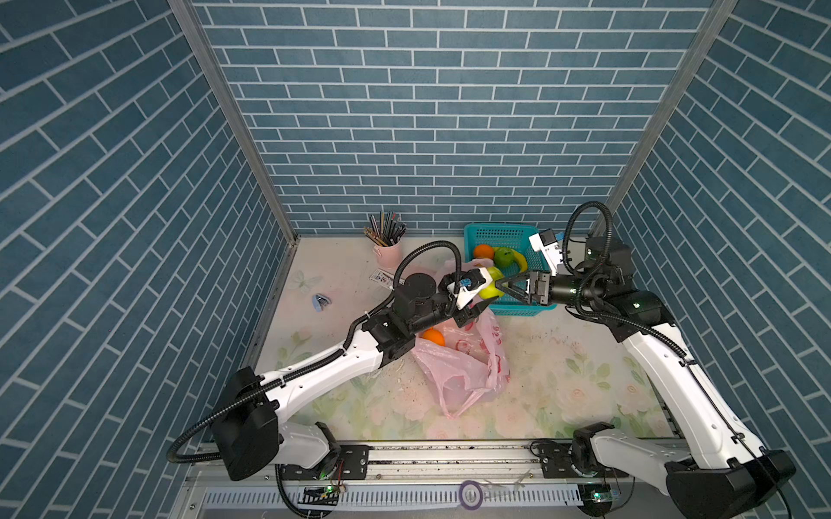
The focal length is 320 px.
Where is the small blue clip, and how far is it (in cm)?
(319, 301), 102.2 cm
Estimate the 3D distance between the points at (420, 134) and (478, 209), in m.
0.358
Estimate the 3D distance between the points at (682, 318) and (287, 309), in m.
1.147
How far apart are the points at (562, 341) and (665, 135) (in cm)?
66.8
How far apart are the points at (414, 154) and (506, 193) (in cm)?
35.3
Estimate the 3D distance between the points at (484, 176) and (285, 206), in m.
0.726
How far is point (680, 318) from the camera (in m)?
0.852
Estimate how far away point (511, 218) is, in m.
1.206
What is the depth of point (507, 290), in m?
0.611
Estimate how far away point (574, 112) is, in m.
0.909
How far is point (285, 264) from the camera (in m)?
1.206
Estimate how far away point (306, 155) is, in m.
0.993
